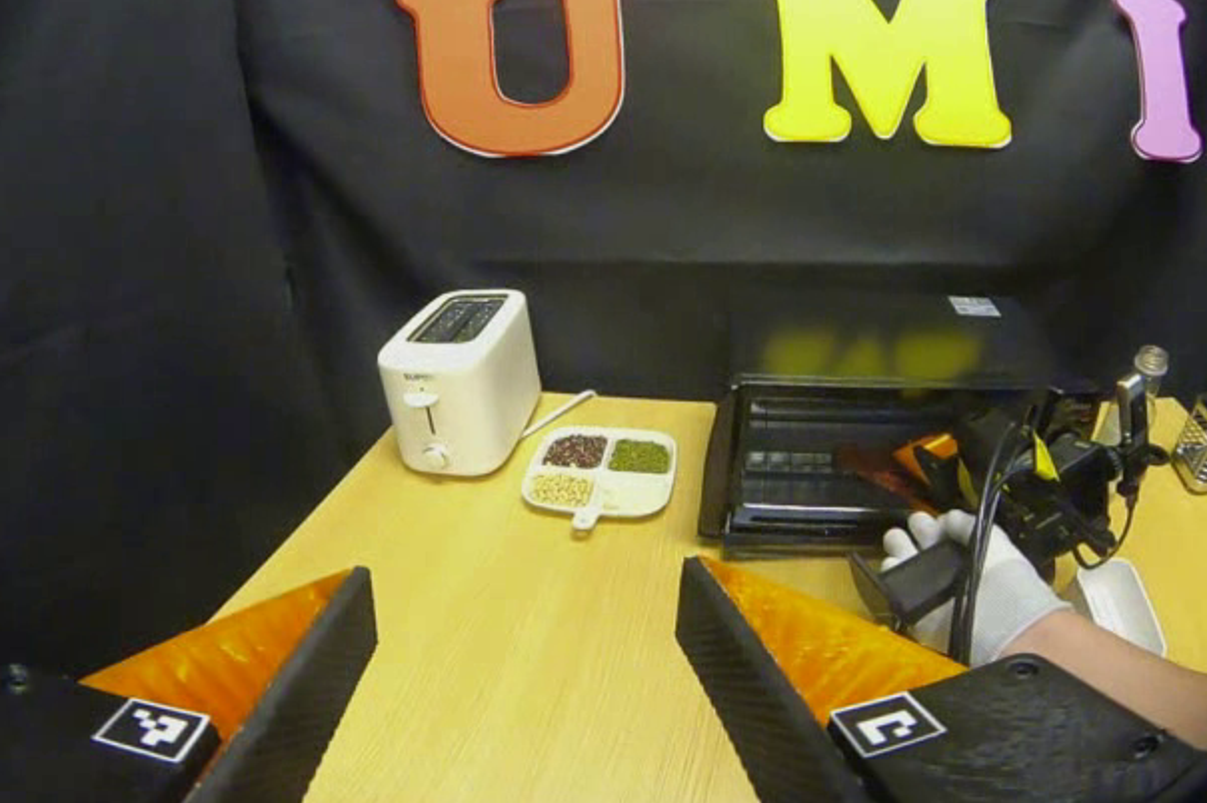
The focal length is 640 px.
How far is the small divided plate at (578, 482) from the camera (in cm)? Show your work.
Physical size: about 15.1 cm
Opposite edges: (524, 477), (674, 477)
Size in the image = 674 - 524 = 150 px
Depth = focal length * physical size / size in the image = 640 * 15.1 / 150 = 64.4 cm
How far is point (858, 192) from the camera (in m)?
0.700
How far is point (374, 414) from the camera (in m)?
0.976
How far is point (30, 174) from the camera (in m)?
0.521
